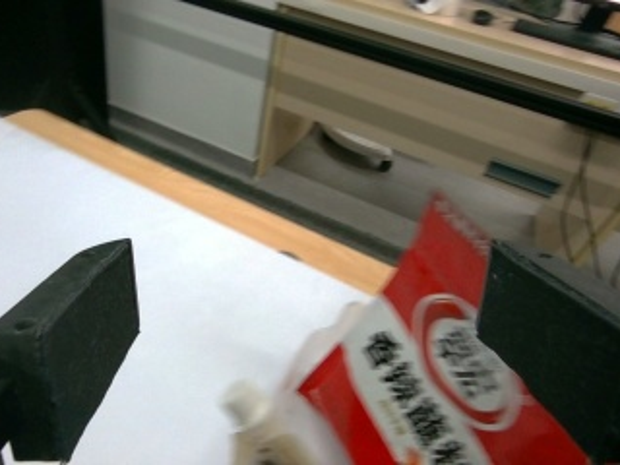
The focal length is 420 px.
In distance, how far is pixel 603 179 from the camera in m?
1.291

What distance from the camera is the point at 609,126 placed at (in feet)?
3.012

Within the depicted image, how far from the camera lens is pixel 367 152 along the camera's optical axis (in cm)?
195.0

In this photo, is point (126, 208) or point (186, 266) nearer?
point (186, 266)

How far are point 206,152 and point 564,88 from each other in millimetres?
1260

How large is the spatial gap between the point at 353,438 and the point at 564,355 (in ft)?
0.917

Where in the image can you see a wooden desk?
(462, 95)

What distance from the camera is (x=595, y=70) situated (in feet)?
3.750

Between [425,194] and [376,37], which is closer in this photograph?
[376,37]

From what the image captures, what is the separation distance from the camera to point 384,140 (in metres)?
1.479

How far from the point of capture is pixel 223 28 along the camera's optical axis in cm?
144.5

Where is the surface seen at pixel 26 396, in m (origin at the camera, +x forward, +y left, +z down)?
(0.060, 0.043, 0.025)

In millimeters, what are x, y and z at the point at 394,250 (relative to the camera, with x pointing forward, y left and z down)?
(1565, -302, 67)

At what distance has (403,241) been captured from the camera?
1616 mm

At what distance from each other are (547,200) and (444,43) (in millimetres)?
590

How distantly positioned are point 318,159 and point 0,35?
4.274 ft

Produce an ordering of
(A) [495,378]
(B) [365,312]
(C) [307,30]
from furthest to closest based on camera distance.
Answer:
(C) [307,30] → (B) [365,312] → (A) [495,378]

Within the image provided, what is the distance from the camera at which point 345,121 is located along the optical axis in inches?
58.90

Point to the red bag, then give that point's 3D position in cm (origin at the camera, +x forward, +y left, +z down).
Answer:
[433, 386], at (28.0, -7.9, 10.0)
